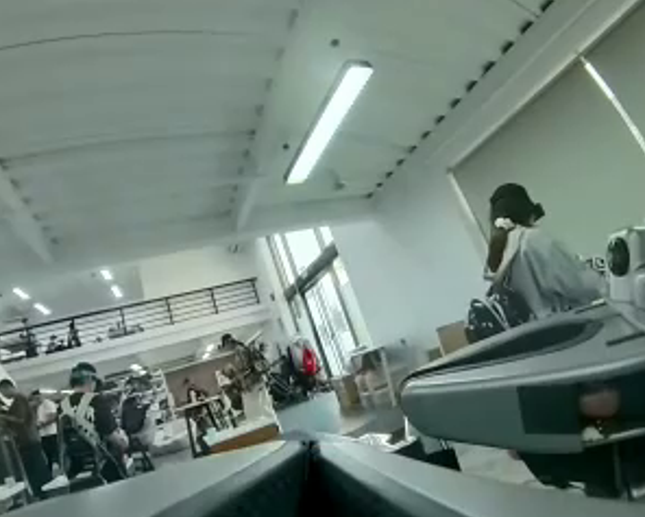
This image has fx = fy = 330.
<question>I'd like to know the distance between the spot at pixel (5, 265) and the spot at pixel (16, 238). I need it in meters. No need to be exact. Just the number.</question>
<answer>0.4</answer>
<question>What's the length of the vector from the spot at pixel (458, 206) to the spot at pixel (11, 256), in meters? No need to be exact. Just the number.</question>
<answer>4.9</answer>
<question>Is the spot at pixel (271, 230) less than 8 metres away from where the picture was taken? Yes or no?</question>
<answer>Yes.</answer>
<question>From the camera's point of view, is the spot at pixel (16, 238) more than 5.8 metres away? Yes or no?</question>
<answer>No.</answer>
